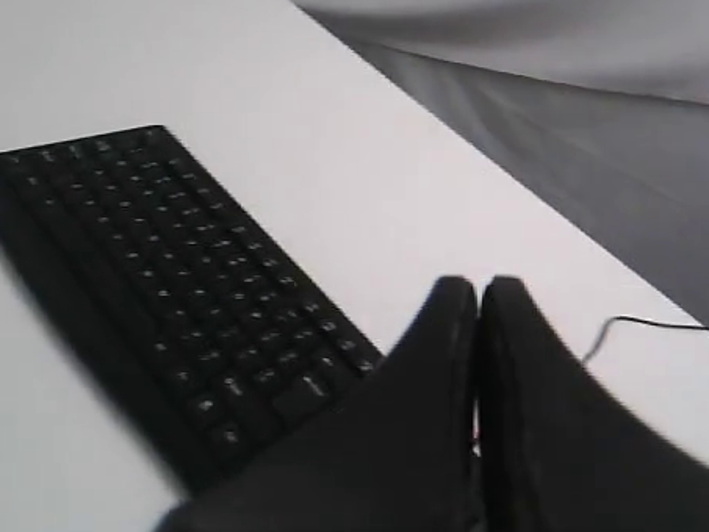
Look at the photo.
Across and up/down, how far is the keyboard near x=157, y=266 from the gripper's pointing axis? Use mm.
left 194 mm / down 163 mm
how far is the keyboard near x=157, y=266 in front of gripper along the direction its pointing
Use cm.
34 cm
